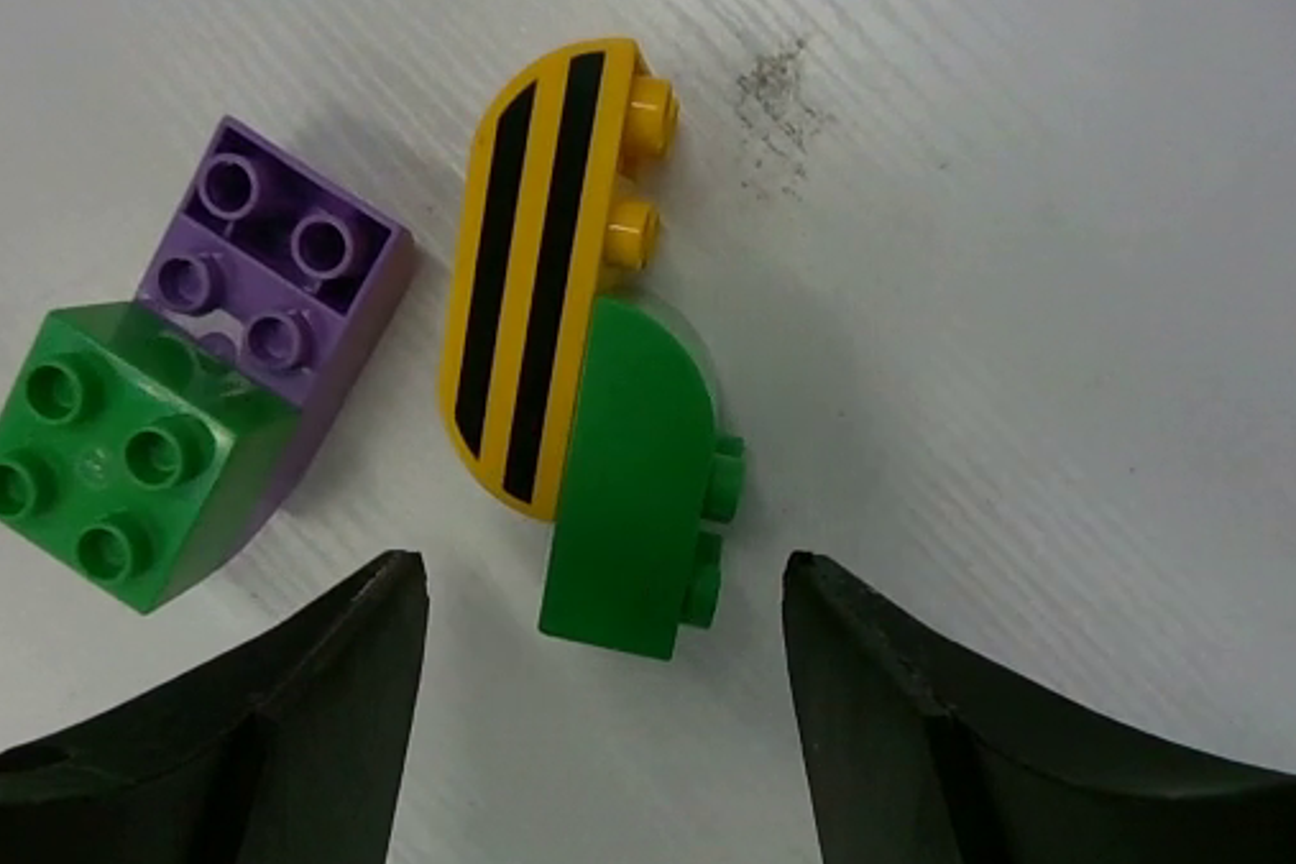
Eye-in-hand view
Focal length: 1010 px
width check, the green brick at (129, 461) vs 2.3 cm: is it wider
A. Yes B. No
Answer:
A
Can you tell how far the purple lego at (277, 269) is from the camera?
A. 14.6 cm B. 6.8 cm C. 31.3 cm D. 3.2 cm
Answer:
A
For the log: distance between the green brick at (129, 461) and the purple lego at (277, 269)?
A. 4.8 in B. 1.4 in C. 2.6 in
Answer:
B
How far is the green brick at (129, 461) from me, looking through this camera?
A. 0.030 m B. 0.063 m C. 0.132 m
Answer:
C
